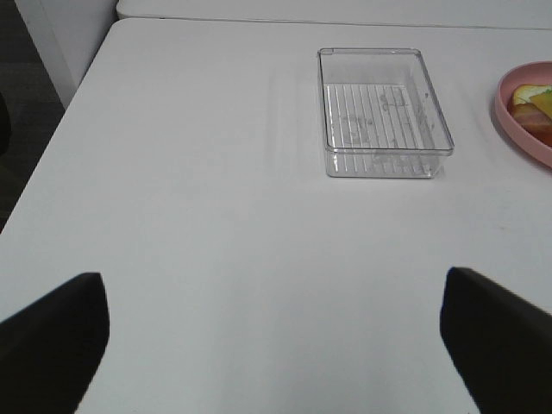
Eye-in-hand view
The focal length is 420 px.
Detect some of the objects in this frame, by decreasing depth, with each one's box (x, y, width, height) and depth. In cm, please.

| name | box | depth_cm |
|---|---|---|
| pink bowl | [494, 61, 58, 106] | 57.7 |
| yellow and brown food | [509, 85, 43, 62] | 52.0 |

